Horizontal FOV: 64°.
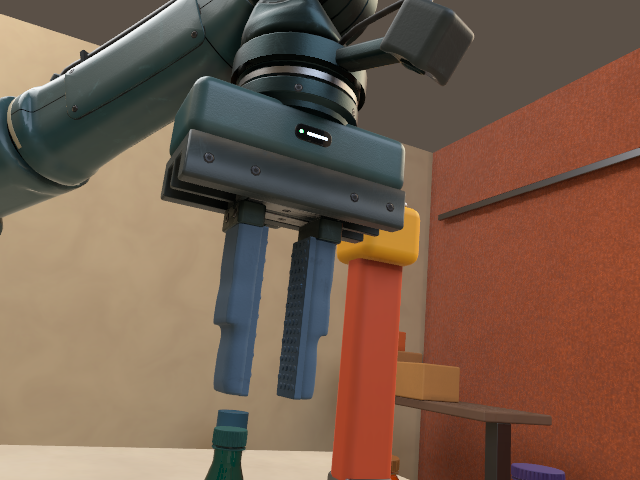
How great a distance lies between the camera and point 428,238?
4.443 metres

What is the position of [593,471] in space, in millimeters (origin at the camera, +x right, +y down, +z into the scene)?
(1469, 1243, 2732)

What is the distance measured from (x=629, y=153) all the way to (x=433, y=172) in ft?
6.200

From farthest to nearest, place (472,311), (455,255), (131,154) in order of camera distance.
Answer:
(455,255) → (472,311) → (131,154)

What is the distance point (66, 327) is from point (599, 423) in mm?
3109

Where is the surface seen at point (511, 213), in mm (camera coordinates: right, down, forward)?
(1364, -189, 3624)

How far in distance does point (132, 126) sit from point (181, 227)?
3.309 meters

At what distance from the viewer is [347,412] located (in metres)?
0.400

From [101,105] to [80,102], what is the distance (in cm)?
1.4

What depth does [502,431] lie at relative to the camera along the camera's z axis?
2.406 meters

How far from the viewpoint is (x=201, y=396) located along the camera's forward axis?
3.374 metres

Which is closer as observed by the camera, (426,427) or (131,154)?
(131,154)

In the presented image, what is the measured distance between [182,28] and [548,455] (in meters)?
3.361

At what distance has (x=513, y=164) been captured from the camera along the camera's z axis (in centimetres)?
369.7

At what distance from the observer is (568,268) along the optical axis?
3.113 m

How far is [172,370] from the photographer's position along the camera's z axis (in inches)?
130.78

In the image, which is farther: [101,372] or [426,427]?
[426,427]

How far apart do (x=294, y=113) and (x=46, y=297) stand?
3309mm

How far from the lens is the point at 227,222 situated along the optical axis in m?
0.239

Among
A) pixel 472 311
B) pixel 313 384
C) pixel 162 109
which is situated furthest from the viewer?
pixel 472 311

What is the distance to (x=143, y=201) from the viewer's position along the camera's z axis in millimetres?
3427

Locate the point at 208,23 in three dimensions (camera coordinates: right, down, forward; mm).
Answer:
(-60, -116, 273)
